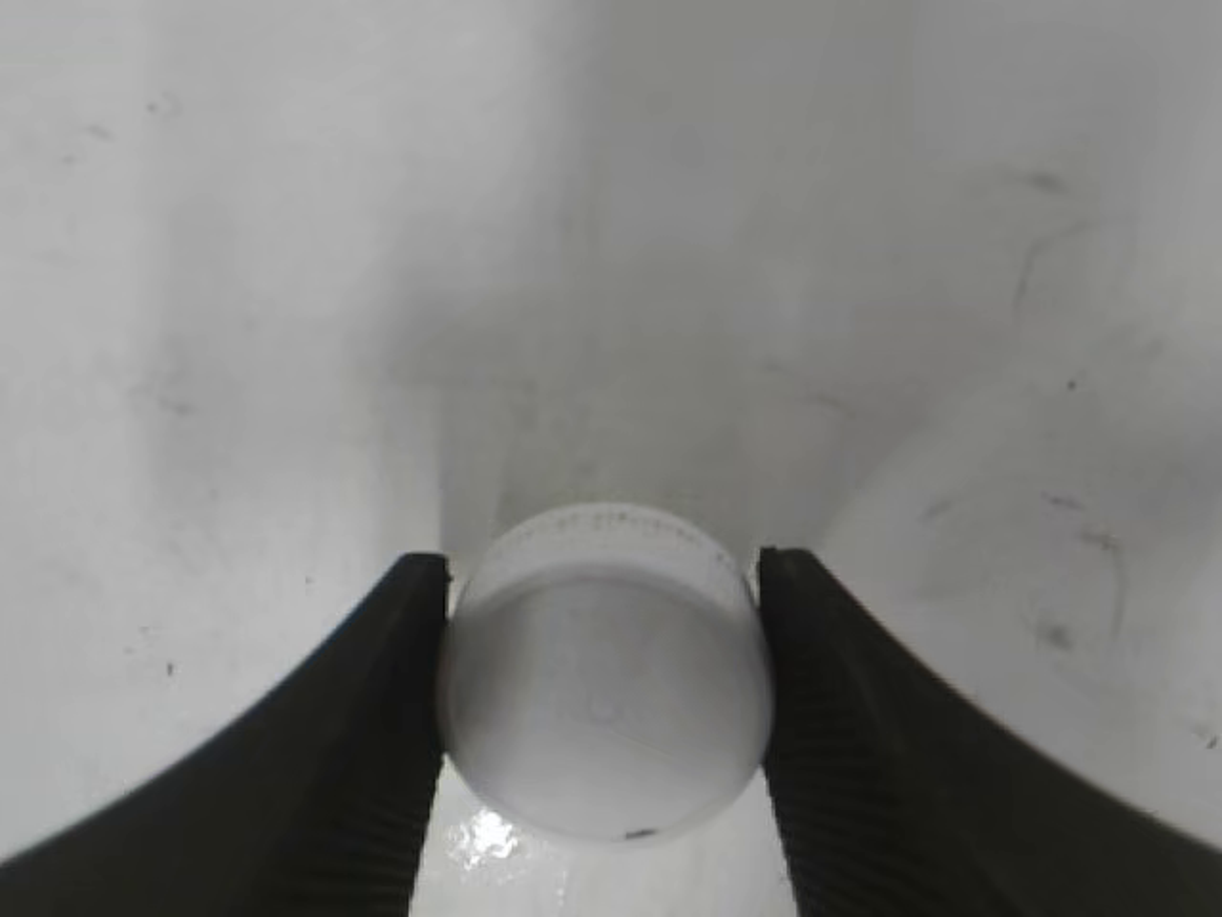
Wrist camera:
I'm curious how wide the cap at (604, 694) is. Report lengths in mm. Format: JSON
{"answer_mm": 36}
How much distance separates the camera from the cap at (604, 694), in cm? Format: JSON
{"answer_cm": 10.3}
